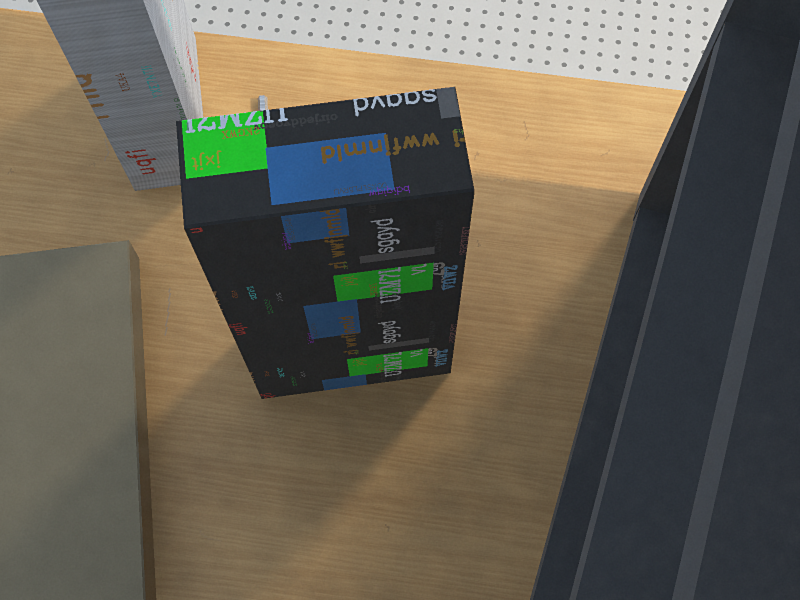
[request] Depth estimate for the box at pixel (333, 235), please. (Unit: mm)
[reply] 348 millimetres.
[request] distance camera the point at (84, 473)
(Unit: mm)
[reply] 471 millimetres.
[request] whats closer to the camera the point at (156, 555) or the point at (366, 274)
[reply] The point at (366, 274).
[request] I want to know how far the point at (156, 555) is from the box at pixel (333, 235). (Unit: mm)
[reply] 208 millimetres.
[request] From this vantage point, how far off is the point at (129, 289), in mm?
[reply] 502 millimetres.
